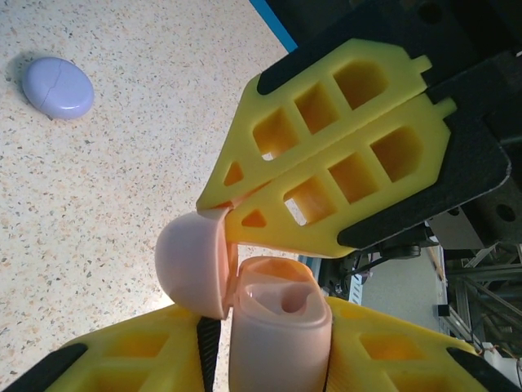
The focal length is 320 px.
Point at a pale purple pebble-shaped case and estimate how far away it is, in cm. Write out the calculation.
Position in the image: (59, 89)
Edges: (44, 113), (73, 64)
Apparent span = √((73 - 44)² + (113 - 64)²) = 57 px
Actual span ≈ 4.7 cm
Depth = focal length × actual span / apparent span = 320 × 4.7 / 57 = 26.4 cm
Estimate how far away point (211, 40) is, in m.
0.423
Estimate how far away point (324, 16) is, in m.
0.565
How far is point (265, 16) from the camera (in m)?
0.547
